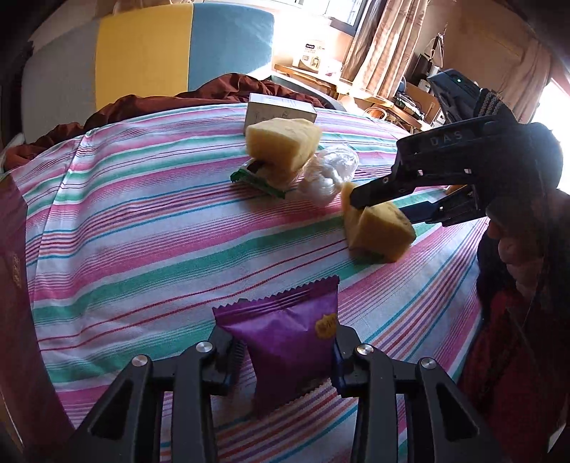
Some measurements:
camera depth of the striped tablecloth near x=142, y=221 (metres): 0.150
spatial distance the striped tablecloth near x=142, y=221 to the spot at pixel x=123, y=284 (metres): 0.057
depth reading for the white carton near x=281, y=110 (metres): 0.260
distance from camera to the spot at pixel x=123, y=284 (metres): 0.116
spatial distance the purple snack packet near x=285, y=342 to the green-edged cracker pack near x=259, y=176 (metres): 0.155
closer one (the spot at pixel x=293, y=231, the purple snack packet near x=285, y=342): purple snack packet near x=285, y=342
